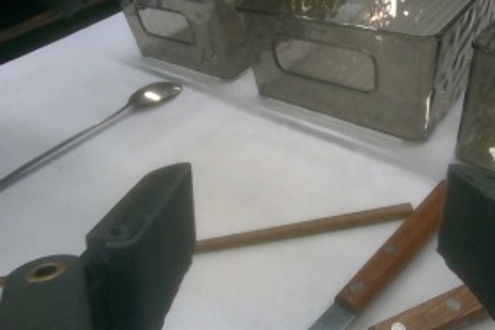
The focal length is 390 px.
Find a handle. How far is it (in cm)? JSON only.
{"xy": [406, 241], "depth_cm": 19.2}
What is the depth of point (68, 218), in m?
0.260
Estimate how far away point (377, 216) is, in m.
0.218
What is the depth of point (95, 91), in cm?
38.8
